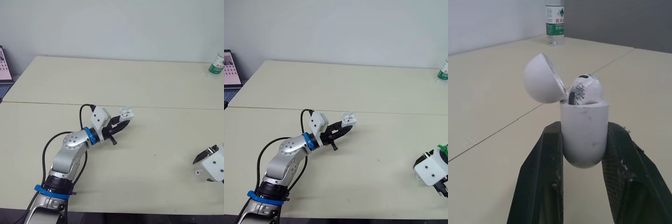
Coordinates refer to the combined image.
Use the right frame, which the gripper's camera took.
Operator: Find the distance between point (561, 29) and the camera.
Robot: ~25.8 inches
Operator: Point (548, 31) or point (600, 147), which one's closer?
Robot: point (600, 147)
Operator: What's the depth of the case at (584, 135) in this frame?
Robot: ~2.9 inches
